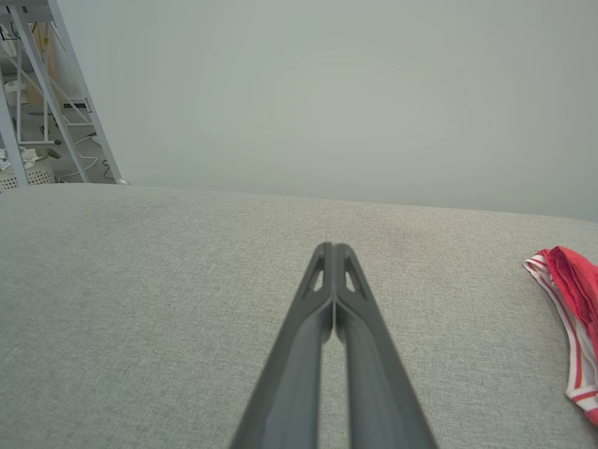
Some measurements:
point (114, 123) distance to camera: 785 millimetres.
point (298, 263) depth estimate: 328 millimetres.
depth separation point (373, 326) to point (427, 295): 209 millimetres.
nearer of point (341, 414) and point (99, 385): Point (341, 414).
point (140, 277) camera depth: 324 millimetres.
